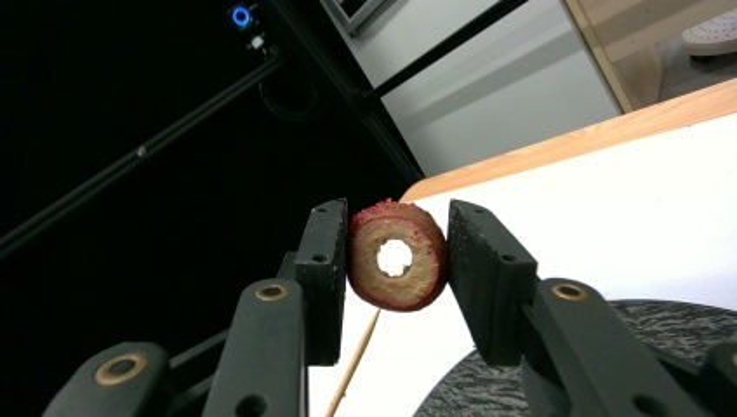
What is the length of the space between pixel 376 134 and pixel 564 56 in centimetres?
71.0

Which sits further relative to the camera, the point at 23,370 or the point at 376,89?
the point at 376,89

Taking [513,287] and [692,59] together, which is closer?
[513,287]

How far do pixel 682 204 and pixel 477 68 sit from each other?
132.7 centimetres

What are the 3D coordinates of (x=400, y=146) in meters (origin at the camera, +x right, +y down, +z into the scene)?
(0.149, -0.277, 1.708)

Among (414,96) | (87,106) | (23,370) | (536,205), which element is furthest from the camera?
(414,96)

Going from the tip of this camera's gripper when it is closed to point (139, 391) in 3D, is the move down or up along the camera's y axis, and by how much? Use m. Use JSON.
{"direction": "down", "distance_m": 0.017}

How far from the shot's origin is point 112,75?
1.097 metres

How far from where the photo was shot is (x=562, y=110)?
1.359 m

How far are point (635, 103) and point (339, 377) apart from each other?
1456 millimetres

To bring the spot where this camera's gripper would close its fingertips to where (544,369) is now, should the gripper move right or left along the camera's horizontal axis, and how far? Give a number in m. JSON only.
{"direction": "right", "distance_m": 0.021}

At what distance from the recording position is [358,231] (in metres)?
0.089

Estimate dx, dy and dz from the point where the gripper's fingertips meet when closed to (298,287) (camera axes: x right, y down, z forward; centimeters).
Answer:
(-2.2, 0.8, -4.3)

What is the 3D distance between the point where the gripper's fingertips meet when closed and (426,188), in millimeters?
479

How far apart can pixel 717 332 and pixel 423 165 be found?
67.74 inches

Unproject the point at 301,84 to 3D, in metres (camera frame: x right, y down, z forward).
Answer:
(-0.257, -0.482, 1.469)

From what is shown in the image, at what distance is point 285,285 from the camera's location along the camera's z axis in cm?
7.0

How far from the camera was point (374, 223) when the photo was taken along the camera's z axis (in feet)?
0.289

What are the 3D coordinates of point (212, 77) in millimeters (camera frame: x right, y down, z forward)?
(-528, -447, 1284)

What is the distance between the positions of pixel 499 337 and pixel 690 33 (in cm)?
201.9

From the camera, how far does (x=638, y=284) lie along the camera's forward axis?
21.5 centimetres

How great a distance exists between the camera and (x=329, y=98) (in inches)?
57.23

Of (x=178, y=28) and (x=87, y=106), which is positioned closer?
(x=87, y=106)

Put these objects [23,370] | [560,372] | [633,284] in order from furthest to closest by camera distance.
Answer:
[23,370], [633,284], [560,372]

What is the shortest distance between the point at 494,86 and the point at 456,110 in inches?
7.52

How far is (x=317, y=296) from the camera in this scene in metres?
0.072

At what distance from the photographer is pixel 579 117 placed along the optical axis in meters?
1.340
